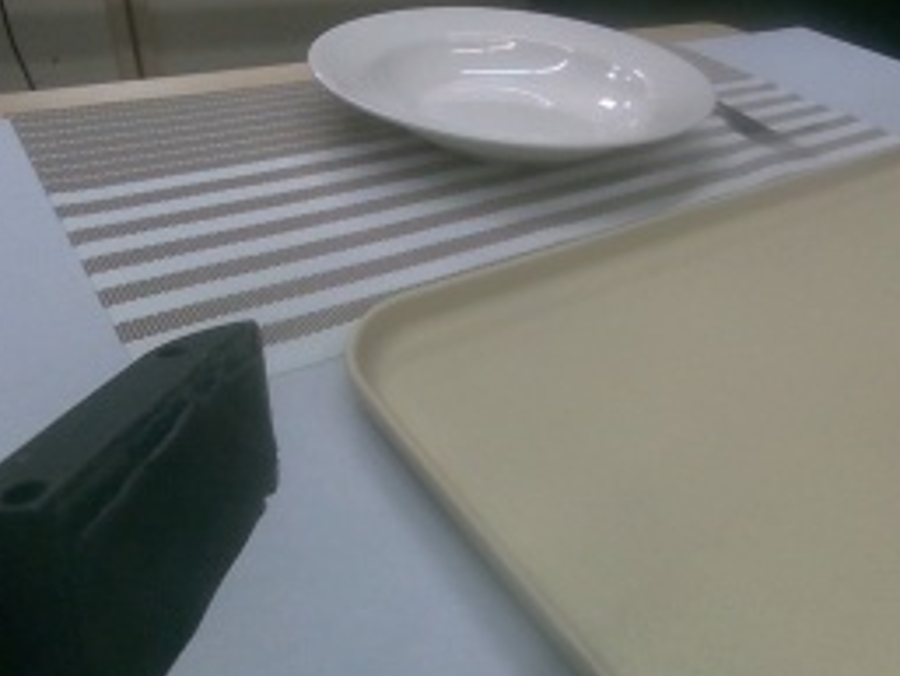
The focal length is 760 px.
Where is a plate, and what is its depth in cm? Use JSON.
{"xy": [509, 78], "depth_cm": 46.2}
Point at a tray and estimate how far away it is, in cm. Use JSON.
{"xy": [786, 408], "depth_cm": 24.8}
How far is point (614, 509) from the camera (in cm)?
20.5
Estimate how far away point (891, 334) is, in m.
0.290
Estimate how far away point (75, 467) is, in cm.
6.2
